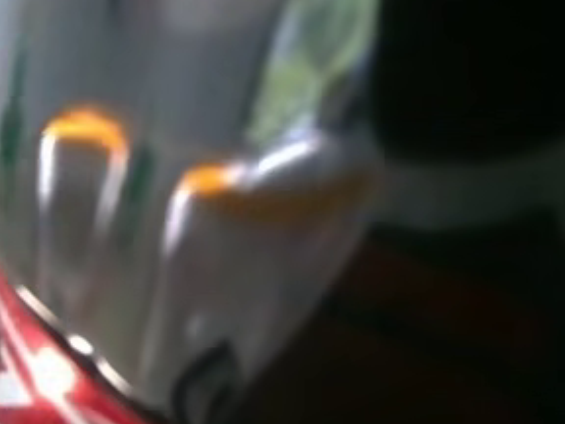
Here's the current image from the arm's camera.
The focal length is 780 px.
[request] how far between the surface at (271, 248) and the surface at (354, 87)
Give it in mm. Digits only.
[reply] 12
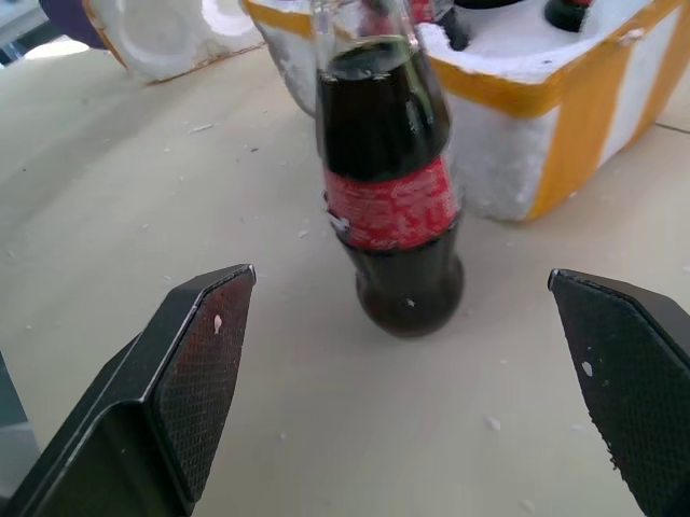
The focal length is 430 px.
[request] how far between the surface at (570, 64) and the surface at (516, 215)
Give it in mm. Digits only.
[reply] 90
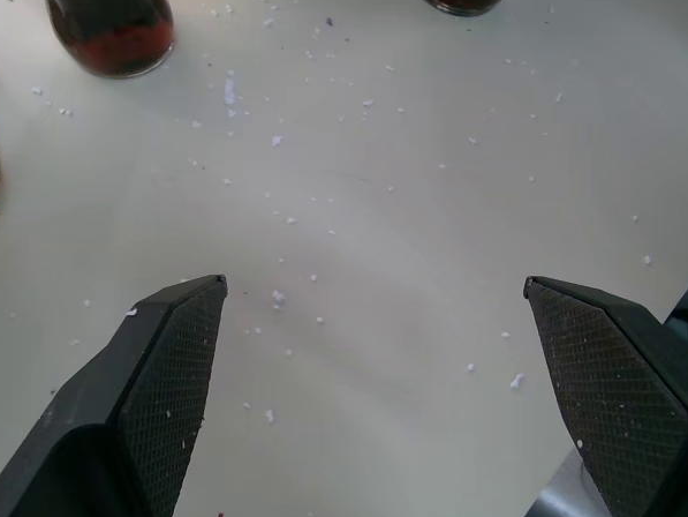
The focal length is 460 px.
[request] how far between the surface at (204, 182) and the surface at (81, 375)
Give it in mm. Digits only.
[reply] 159
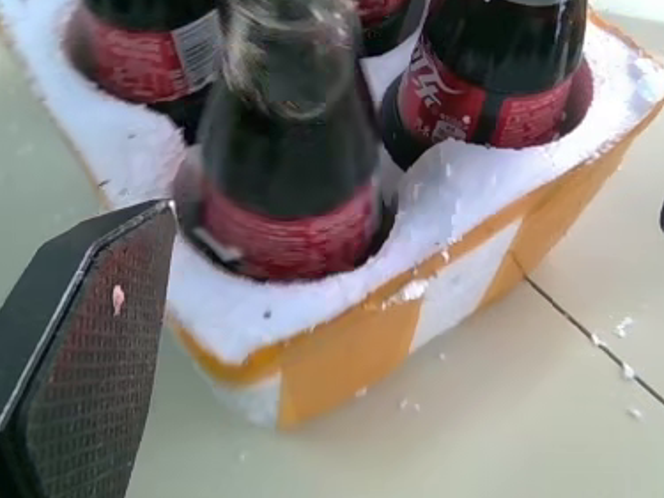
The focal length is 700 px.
[request] how far between the surface at (98, 461) and the surface at (114, 305)
Give it in mm. Digits only.
[reply] 16
